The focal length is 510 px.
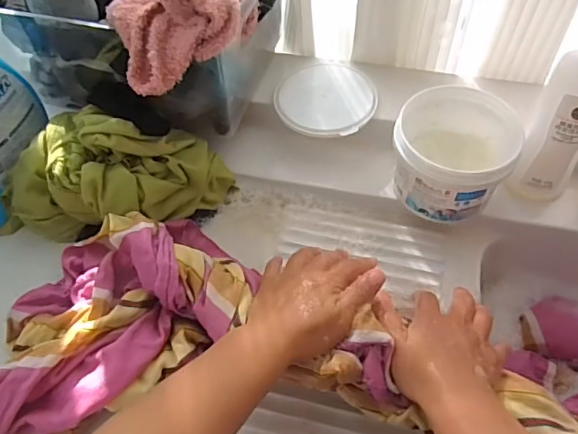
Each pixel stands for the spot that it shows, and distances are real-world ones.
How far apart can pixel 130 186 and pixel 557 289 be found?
0.527m

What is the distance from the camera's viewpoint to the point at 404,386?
0.422 meters

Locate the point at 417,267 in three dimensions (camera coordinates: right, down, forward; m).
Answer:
(0.145, 0.057, 0.581)

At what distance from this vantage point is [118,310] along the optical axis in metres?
0.468

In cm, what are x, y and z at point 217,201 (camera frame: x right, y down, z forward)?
(-8.8, -1.8, 62.7)

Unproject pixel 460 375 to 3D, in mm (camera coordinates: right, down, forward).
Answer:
(136, 126, 409)

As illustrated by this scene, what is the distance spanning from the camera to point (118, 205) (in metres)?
0.566

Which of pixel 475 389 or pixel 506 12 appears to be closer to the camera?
pixel 475 389

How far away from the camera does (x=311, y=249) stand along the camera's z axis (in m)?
0.531

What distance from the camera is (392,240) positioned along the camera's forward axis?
0.607 meters

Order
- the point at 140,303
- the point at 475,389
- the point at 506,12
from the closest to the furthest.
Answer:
the point at 475,389, the point at 140,303, the point at 506,12

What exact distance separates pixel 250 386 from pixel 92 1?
0.484m

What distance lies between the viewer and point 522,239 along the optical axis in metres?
0.629

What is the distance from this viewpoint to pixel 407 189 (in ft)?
1.905

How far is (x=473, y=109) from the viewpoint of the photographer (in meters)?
0.583

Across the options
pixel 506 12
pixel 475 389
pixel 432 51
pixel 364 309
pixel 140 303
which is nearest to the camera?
pixel 475 389

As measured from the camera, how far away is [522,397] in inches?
17.12

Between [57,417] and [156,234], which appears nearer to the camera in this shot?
[57,417]

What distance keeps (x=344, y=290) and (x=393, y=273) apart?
0.142 meters

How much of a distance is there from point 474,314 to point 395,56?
0.366 m

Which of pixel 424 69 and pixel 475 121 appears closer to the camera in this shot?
pixel 475 121

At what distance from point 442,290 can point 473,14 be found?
0.319 metres

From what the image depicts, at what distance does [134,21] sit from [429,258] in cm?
40.1
